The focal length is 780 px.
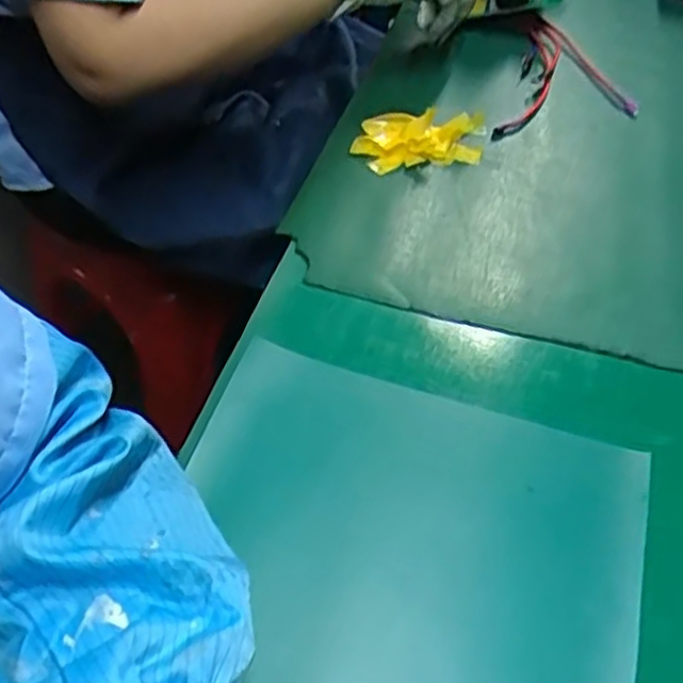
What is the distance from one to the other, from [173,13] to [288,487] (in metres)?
0.518

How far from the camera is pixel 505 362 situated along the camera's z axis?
1.529ft

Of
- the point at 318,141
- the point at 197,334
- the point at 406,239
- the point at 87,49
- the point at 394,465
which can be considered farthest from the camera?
the point at 197,334

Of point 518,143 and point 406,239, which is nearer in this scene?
point 406,239

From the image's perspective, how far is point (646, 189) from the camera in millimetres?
602

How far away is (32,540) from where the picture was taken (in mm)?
284

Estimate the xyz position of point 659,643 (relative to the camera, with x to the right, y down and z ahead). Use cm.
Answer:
(16.5, 15.6, 40.1)

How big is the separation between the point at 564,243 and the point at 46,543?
15.14 inches

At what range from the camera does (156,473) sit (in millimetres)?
360

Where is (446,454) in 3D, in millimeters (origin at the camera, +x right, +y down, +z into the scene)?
(57, 61, 420)

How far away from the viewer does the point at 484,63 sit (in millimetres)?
699

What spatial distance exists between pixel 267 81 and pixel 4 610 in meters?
0.651

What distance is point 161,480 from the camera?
359mm

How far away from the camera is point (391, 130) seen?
0.590m

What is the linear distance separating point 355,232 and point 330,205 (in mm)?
35

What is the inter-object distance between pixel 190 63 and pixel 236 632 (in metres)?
0.635

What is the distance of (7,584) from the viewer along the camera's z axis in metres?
0.282

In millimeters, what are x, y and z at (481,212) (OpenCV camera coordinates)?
(98, -90, 551)

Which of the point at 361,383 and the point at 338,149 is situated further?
the point at 338,149

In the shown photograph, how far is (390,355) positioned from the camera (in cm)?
46.3

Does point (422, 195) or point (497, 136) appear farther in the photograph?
point (497, 136)

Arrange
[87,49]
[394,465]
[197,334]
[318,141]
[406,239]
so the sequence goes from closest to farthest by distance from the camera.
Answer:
[394,465] → [406,239] → [87,49] → [318,141] → [197,334]

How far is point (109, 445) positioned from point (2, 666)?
0.090 meters
